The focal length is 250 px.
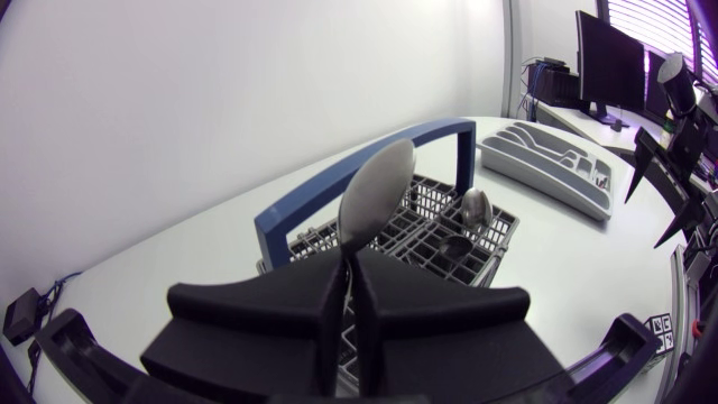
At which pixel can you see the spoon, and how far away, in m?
(376, 195), 0.081 m

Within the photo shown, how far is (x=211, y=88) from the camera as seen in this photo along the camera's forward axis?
17.48 inches

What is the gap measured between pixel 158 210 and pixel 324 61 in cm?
53.1

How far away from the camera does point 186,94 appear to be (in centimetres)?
41.6

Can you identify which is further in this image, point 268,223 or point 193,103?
point 193,103

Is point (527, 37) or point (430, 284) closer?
point (430, 284)

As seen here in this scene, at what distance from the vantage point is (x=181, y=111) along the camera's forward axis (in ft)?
1.38

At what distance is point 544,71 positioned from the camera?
94.2 centimetres

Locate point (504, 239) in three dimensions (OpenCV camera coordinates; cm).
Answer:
(14.0, 5.1, 19.4)

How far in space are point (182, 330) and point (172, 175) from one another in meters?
0.55

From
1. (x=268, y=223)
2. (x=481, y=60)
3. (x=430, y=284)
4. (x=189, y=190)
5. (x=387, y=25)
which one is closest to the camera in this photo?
(x=430, y=284)

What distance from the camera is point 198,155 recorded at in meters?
0.48

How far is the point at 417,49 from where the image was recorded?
750 mm

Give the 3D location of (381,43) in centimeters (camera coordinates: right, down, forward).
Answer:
(9.7, -40.6, 65.6)

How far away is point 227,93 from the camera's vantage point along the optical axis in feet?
1.54

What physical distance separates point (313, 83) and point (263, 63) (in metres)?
0.14

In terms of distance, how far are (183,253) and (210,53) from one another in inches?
15.60

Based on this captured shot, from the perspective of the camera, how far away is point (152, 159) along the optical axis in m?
0.41
